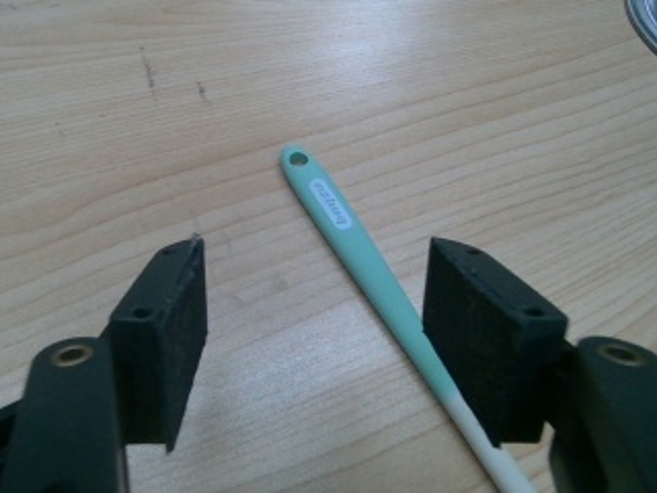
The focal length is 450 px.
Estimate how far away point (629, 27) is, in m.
0.243
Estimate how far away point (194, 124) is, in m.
0.194
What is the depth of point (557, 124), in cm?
20.5
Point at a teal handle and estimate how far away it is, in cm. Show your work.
Position in the image: (323, 200)
Opposite edges: (287, 146), (451, 392)
Span in pixels = sqrt((451 - 287)**2 + (392 - 146)**2) = 296 px
Real span ~ 10.8 cm
Depth = focal length * real span / span in pixels = 450 * 10.8 / 296 = 16.4 cm
